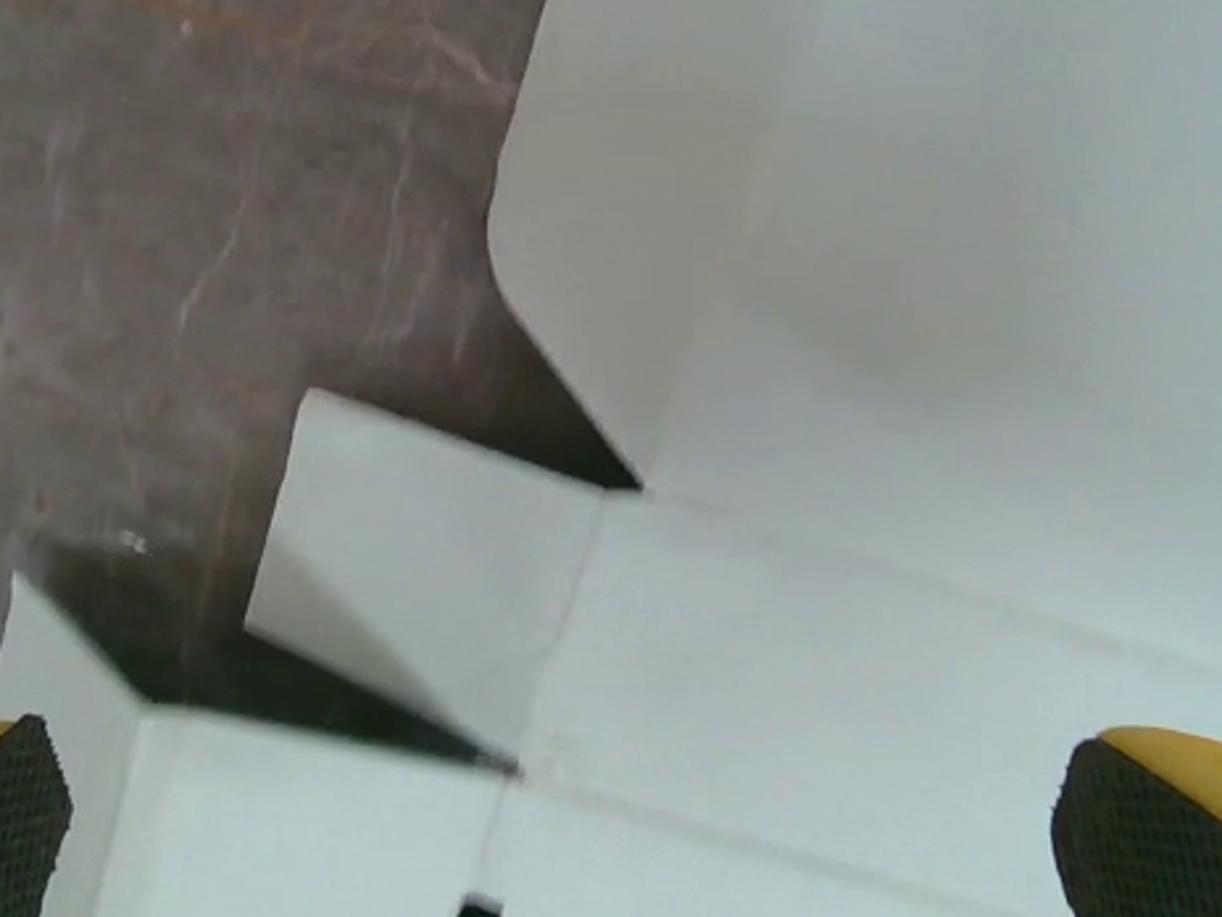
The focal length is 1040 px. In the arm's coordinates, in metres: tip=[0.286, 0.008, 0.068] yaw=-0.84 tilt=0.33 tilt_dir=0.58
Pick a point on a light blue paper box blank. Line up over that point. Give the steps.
Light blue paper box blank: pixel (986, 285)
Where the gripper would land: (544, 572)
Gap right in the picture: about 0.064 m
Gap up in the picture: about 0.040 m
Picture right, in the arm's axes = (cos(yaw), sin(yaw)) = (cos(-0.84), sin(-0.84)) = (0.667, -0.745)
Picture up, in the arm's axes = (-sin(yaw), cos(yaw)) = (0.745, 0.667)
Move = gap right * picture right + gap up * picture up = 0.064 * (0.667, -0.745) + 0.040 * (0.745, 0.667) = (0.072, -0.021) m
Goal = tip + move = (0.286, 0.008) + (0.072, -0.021) = (0.358, -0.013) m
Distance to move = sqrt(0.072^2 + (-0.021)^2) = 0.075 m
Lined up to begin with (within 0.02 m)? 0.075 >= 0.02, so no
